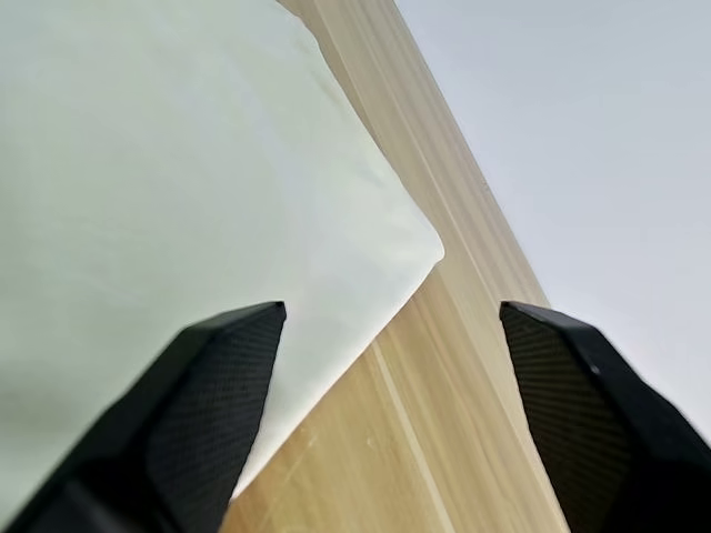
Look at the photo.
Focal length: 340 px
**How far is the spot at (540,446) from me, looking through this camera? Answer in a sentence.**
Looking through the camera, the spot at (540,446) is about 7.9cm away.

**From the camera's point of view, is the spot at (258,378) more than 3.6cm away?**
yes

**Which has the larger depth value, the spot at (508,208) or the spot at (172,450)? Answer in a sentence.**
Of the spot at (508,208) and the spot at (172,450), the more distant from the viewpoint is the spot at (508,208).

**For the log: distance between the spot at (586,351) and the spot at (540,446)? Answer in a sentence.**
The 3D distance between the spot at (586,351) and the spot at (540,446) comes to 2.9cm.

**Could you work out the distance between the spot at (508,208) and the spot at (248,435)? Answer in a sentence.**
The actual distance between the spot at (508,208) and the spot at (248,435) is close to 55.3cm.

